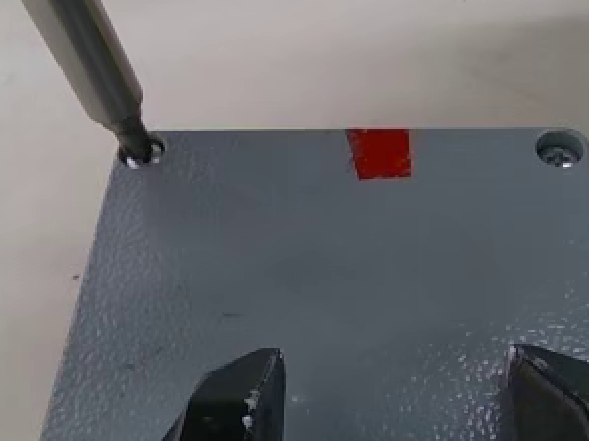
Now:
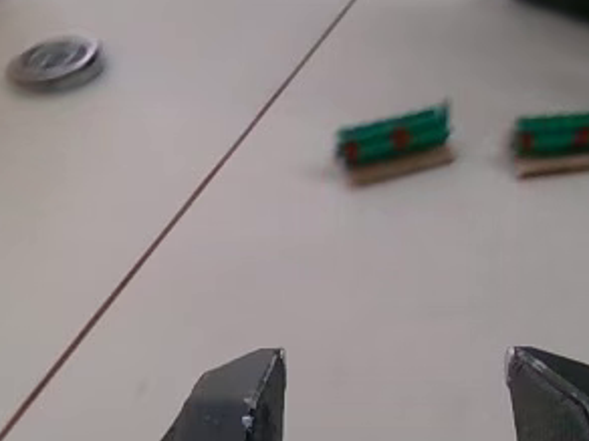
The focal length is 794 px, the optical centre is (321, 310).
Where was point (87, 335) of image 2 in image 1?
out of view
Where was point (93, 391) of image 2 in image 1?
out of view
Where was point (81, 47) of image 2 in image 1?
out of view
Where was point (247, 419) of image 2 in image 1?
on the gripper
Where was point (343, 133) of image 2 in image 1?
out of view
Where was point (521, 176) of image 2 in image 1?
out of view
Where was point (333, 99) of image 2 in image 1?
out of view
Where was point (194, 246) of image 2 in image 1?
out of view
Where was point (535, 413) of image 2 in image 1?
on the gripper
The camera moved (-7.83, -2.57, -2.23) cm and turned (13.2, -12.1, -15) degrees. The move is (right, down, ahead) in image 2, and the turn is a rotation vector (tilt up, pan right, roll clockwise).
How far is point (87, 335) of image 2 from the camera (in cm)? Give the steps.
In image 1: out of view, so can't triangulate
Estimated depth ≈ 27.6 cm
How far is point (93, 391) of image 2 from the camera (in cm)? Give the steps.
In image 1: out of view, so can't triangulate
Estimated depth ≈ 25.7 cm
